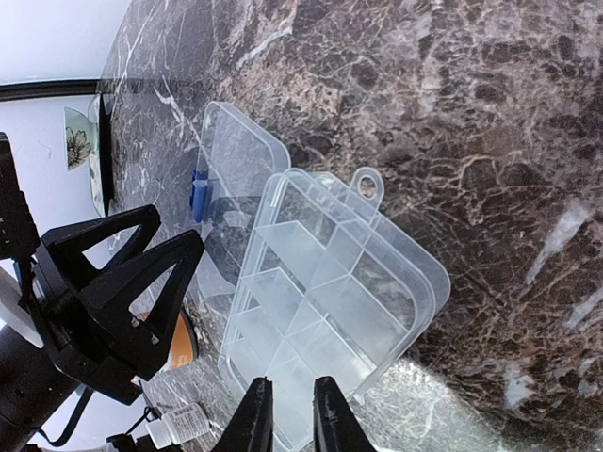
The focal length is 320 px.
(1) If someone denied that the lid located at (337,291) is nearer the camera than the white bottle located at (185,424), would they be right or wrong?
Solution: Wrong
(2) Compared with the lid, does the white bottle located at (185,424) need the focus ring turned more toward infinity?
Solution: Yes
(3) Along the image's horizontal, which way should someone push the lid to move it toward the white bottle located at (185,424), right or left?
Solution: Left
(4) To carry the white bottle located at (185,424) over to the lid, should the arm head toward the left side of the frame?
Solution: No
